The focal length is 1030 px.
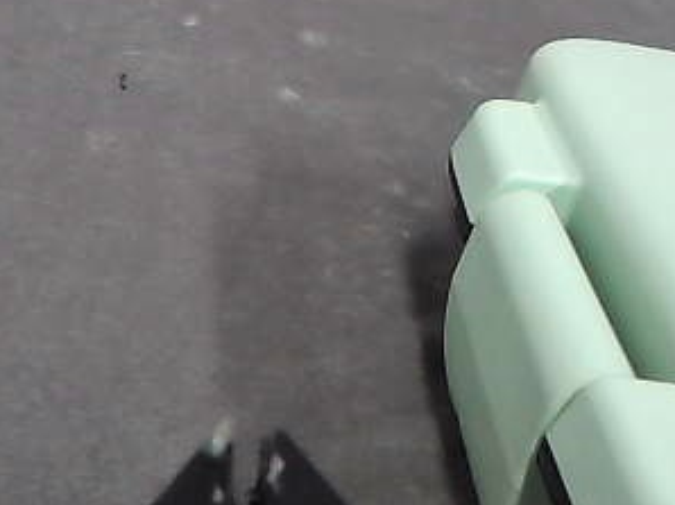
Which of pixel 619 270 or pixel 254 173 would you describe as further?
pixel 254 173

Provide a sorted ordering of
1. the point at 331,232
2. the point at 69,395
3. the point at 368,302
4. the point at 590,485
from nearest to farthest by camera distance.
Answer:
the point at 590,485 → the point at 69,395 → the point at 368,302 → the point at 331,232

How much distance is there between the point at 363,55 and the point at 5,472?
1.063 ft

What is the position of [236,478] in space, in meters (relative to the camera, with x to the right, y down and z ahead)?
(-0.027, 0.061, 0.277)

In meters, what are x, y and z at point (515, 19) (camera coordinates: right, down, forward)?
(0.104, -0.138, 0.616)

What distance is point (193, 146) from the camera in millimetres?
418

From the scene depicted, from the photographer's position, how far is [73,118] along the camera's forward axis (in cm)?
41.5

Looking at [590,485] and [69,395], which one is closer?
[590,485]

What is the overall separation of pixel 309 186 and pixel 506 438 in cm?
17.8

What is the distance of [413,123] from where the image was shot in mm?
473

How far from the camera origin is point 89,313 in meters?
0.319

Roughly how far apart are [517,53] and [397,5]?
77 mm

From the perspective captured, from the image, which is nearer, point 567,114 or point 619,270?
point 619,270

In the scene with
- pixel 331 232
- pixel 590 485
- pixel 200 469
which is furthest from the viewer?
pixel 331 232

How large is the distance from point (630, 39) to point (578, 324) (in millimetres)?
424

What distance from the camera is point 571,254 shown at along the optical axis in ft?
0.869

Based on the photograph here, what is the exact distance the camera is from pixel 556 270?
0.257 m

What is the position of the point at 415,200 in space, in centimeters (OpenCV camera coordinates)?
(3.1, -2.1, 41.7)

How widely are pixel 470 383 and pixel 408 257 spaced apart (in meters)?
0.100

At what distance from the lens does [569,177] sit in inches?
11.34

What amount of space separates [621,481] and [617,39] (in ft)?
1.518

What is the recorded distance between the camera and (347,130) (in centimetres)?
45.6

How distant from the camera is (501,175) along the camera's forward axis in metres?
0.289
